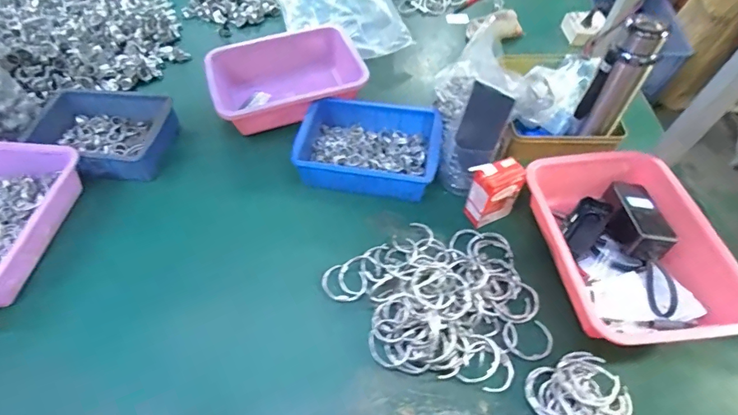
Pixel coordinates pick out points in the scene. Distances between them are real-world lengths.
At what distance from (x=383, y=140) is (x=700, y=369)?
58.9cm

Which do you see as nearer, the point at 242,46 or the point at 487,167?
the point at 487,167

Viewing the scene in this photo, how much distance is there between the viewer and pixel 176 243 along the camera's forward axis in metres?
0.706

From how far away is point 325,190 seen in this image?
73.0 centimetres

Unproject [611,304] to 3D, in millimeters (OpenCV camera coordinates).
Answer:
(346, 140, 588)

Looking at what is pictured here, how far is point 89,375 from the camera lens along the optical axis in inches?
25.53

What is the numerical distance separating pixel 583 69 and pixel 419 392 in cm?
67.6

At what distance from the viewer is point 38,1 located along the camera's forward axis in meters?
0.981

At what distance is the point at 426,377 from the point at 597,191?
1.411ft

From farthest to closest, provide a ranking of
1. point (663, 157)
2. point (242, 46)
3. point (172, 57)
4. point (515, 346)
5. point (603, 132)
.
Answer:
point (172, 57) → point (242, 46) → point (603, 132) → point (663, 157) → point (515, 346)

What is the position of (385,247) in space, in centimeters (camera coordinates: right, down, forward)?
(2.6, 6.6, 65.5)

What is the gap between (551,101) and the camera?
778mm

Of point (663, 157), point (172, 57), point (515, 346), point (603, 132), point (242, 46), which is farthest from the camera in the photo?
point (172, 57)

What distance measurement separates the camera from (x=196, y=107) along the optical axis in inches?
35.52

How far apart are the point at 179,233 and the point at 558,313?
0.654 metres

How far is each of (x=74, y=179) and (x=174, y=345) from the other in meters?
0.343

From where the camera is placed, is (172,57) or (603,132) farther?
(172,57)

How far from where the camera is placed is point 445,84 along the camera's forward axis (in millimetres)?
752

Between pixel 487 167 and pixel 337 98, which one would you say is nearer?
pixel 487 167

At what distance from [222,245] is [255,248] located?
6.1 centimetres

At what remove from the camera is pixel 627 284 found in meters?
0.593

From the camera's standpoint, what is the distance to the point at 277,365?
772 mm

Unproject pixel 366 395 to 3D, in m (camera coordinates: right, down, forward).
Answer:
(-0.005, 0.254, 0.534)
